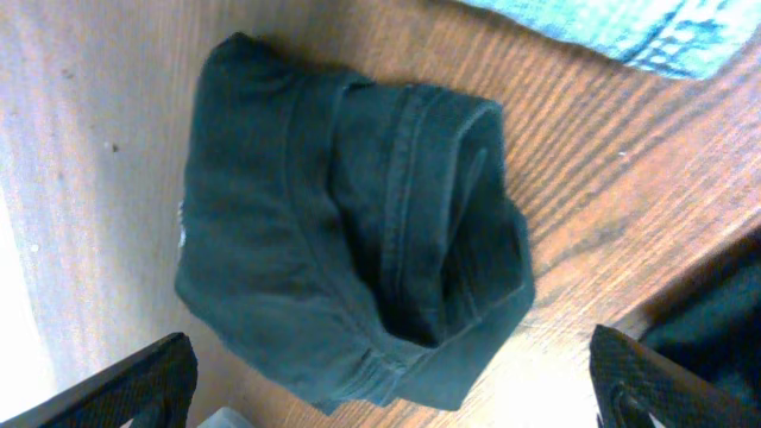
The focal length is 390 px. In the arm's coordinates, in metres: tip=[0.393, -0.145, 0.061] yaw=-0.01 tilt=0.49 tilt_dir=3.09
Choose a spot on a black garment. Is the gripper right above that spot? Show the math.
Black garment: pixel (354, 278)
Spot straight below the gripper: (430, 281)
Gap right in the image ≈ -0.027 m
Gap up in the image ≈ -0.006 m
Image right, in the arm's axes = (cos(yaw), sin(yaw)) = (cos(-0.01), sin(-0.01)) = (1.000, -0.010)
Image up, in the arm's axes = (-sin(yaw), cos(yaw)) = (0.010, 1.000)
Move = gap right × image right + gap up × image up = -0.027 × (1.000, -0.010) + (-0.006) × (0.010, 1.000) = (-0.027, -0.006) m
Target = tip + move = (0.393, -0.145) + (-0.027, -0.006) = (0.366, -0.151) m
Length of the move = √((-0.027)² + (-0.006)²) = 0.028 m
Lined up (within 0.02 m)? 0.028 ≥ 0.02, so no
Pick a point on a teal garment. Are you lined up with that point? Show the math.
Teal garment: pixel (674, 37)
Spot straight below the gripper: (430, 281)
Gap right in the image ≈ 0.047 m
Gap up in the image ≈ 0.071 m
Image right, in the arm's axes = (cos(yaw), sin(yaw)) = (cos(-0.01), sin(-0.01)) = (1.000, -0.010)
Image up, in the arm's axes = (-sin(yaw), cos(yaw)) = (0.010, 1.000)
Move = gap right × image right + gap up × image up = 0.047 × (1.000, -0.010) + 0.071 × (0.010, 1.000) = (0.048, 0.071) m
Target = tip + move = (0.393, -0.145) + (0.048, 0.071) = (0.441, -0.074) m
Length of the move = √(0.048² + 0.071²) = 0.086 m
Lined up (within 0.02 m)? 0.086 ≥ 0.02, so no
